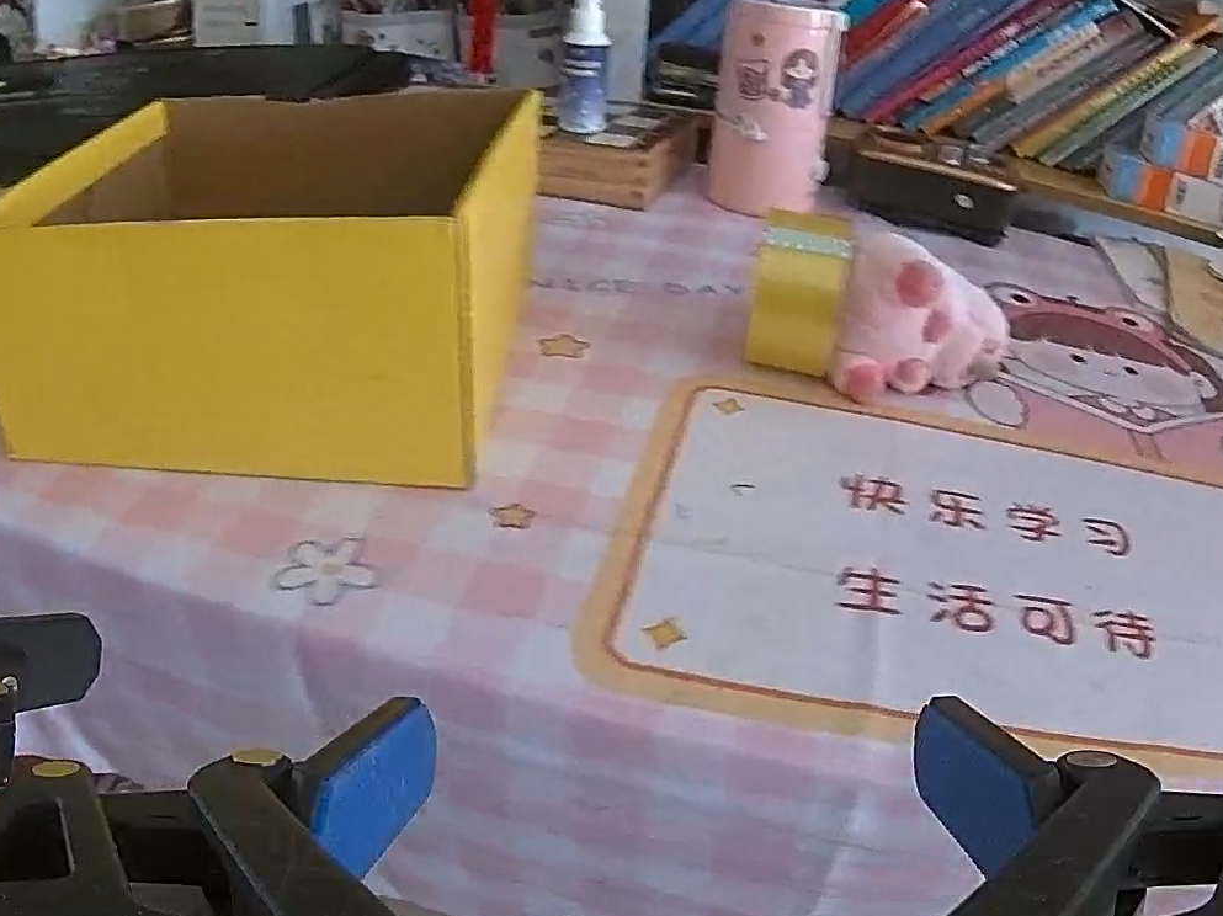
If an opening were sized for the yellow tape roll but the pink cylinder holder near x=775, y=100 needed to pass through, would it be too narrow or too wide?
too narrow
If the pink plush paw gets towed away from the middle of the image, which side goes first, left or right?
right
